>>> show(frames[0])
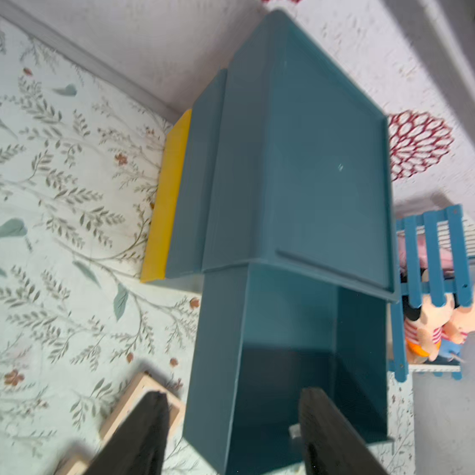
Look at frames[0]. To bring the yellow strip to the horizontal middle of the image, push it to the right.
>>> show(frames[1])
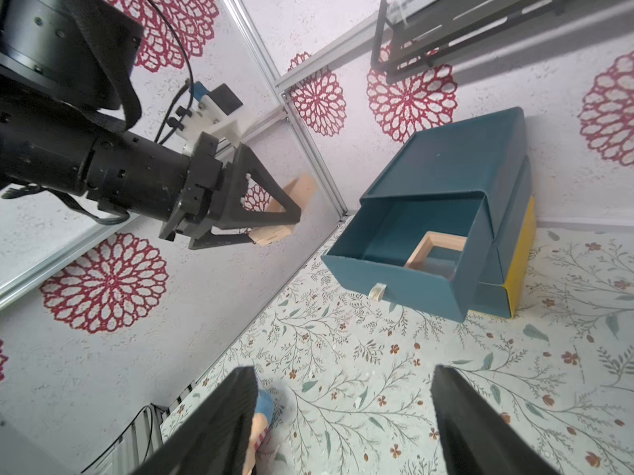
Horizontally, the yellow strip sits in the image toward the right.
